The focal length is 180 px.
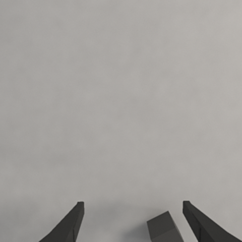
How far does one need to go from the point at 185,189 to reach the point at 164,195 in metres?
0.024

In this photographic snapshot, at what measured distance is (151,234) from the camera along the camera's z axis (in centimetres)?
17.7

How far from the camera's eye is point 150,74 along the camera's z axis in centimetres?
18.1

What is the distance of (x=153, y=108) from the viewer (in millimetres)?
185

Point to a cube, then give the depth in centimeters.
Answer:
(164, 229), 17.6 centimeters

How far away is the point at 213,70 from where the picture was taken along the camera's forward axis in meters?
0.181

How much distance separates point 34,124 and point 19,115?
0.057ft

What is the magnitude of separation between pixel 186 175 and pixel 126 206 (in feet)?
0.235

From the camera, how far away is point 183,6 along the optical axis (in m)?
0.174

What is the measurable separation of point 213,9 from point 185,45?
1.60 inches

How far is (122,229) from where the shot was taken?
19.9 cm

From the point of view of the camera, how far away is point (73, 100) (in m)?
0.184

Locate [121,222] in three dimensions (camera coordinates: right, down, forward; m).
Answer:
(0.000, 0.109, 0.198)

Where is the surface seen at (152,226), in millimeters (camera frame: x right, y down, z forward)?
(32, 108, 187)

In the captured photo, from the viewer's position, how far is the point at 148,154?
0.624 feet
